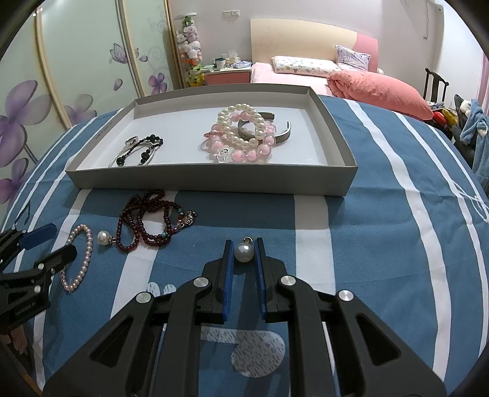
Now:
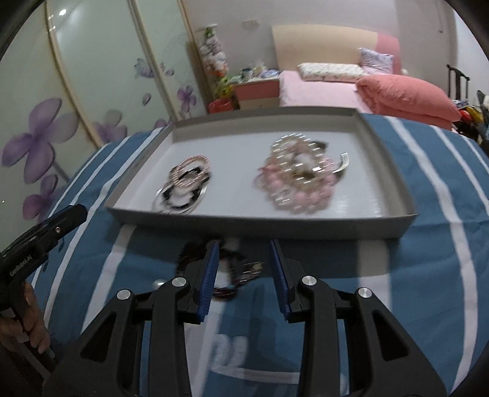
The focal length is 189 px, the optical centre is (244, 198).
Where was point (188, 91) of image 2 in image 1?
[160, 78]
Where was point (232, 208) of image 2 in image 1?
hidden
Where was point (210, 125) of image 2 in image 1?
[169, 101]
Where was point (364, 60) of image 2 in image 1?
[339, 57]
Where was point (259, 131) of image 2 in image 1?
[213, 106]
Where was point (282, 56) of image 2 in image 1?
[257, 48]
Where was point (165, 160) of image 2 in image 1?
[125, 133]
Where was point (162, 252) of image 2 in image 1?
[110, 209]
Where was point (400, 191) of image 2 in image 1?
[342, 151]
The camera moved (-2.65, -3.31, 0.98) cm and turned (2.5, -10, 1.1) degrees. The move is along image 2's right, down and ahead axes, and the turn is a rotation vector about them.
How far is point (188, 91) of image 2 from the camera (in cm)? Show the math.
Same point in image 1: (160, 78)
Lens distortion: too large to triangulate
Depth ≈ 163.2 cm
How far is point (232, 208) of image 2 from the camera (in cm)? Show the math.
Same point in image 1: hidden, so can't triangulate
Depth ≈ 19.0 cm
